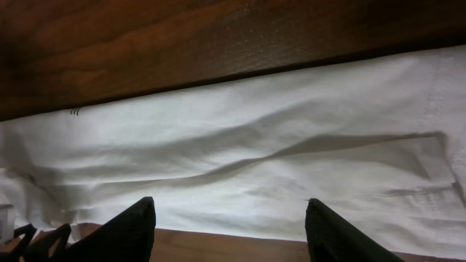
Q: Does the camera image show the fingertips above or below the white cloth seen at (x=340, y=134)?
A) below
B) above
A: A)
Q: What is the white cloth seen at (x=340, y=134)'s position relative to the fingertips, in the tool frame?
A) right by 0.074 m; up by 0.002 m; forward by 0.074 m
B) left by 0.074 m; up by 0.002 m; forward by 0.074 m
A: A)
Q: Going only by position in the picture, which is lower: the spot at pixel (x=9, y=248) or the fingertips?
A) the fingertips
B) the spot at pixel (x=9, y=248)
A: B)
